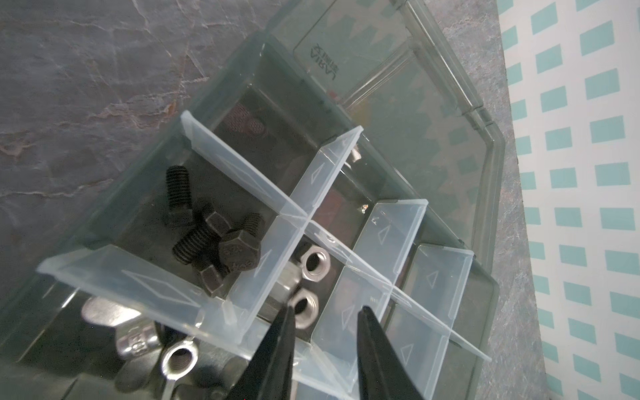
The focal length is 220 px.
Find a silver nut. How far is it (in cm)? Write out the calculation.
Position in the image: (305, 304)
Edge pixels: (299, 290), (310, 324)
Apparent size = √((310 − 299)² + (324 − 290)²) = 36 px
Actual size ≈ 2.6 cm
Distance = focal length × actual size / apparent size = 220 × 2.6 / 36 = 15.9 cm
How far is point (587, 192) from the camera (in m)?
0.343
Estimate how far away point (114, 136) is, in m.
0.126
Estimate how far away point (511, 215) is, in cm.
35.2
